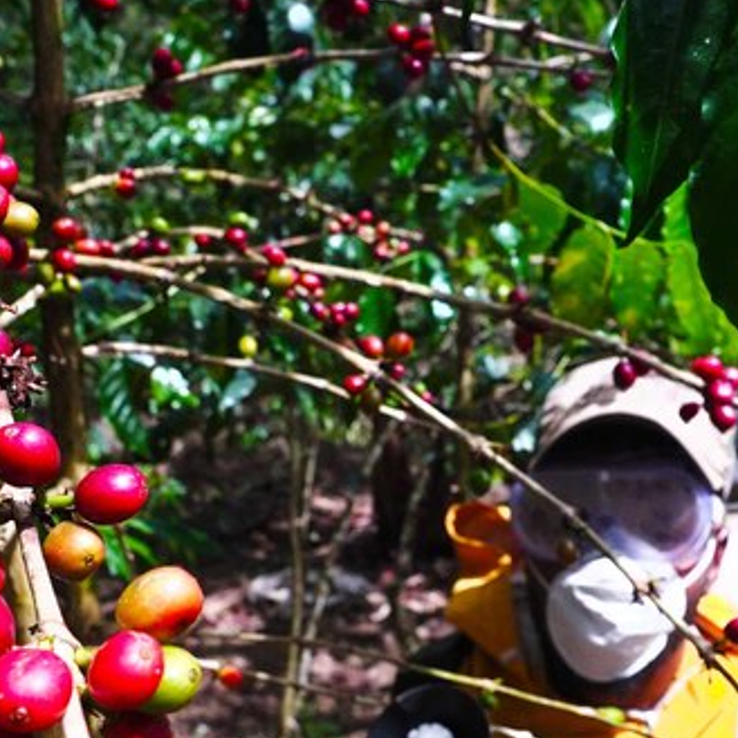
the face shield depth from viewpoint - 1059 mm
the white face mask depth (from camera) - 981 mm
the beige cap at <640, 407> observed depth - 1039 mm
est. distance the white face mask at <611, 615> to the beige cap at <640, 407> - 177 mm
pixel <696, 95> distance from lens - 485 mm
